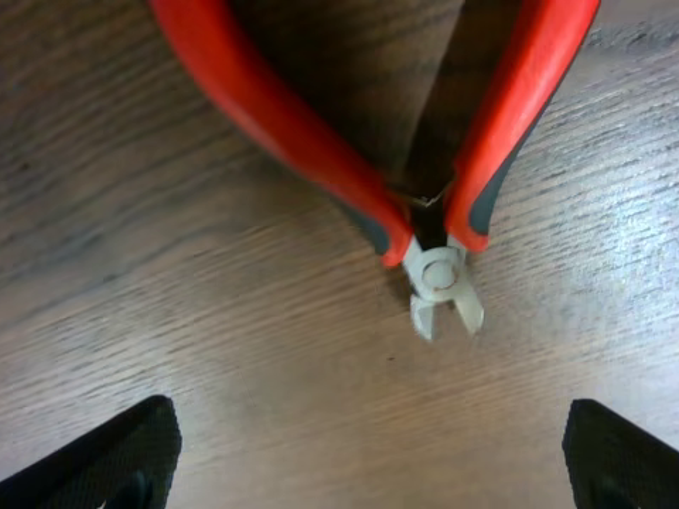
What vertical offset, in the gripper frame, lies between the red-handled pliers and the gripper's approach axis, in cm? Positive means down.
-6.6

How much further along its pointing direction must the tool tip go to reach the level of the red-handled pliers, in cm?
1.1

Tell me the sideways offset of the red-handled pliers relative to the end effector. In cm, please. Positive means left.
2.3

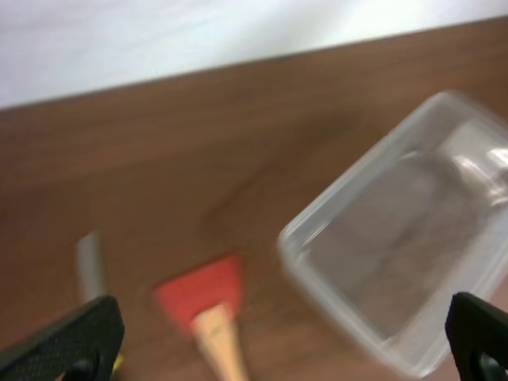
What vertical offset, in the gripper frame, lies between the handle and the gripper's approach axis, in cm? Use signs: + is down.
23.1

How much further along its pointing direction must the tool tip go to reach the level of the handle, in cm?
20.4

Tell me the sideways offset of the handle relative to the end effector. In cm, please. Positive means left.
8.1

